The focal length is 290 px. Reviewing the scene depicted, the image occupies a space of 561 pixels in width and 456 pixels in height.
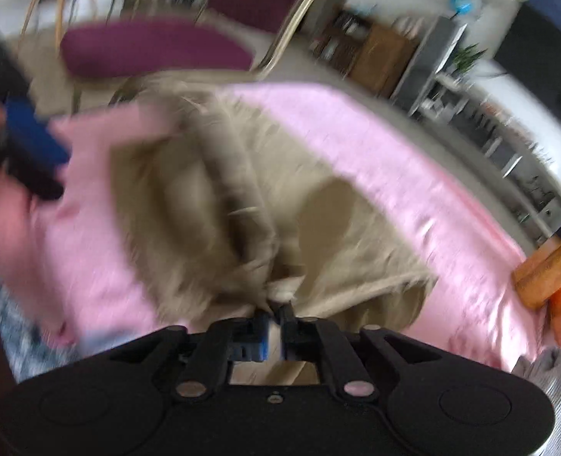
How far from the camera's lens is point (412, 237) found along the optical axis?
0.345 meters

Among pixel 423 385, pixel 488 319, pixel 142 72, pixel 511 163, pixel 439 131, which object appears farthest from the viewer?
pixel 439 131

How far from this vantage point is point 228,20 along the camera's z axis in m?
0.564

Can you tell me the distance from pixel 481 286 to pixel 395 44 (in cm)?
211.0

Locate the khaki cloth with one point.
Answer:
(232,204)

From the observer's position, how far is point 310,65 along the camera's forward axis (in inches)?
83.85

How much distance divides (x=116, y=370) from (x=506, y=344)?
42.2 cm

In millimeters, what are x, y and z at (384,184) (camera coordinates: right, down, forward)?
(156, -66, 404)

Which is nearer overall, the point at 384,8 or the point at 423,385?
the point at 423,385

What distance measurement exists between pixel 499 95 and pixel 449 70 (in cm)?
43.7

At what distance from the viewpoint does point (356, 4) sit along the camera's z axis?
1.977m

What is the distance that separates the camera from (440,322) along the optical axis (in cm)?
26.1

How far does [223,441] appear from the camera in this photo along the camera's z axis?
0.039 m

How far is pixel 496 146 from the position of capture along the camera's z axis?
154.8cm

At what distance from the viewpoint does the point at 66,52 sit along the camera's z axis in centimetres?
31.6

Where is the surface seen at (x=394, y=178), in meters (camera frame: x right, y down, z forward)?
(0.183, -0.080, 0.427)

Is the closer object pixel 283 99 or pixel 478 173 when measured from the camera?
pixel 283 99

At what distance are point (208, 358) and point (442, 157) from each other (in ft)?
6.952
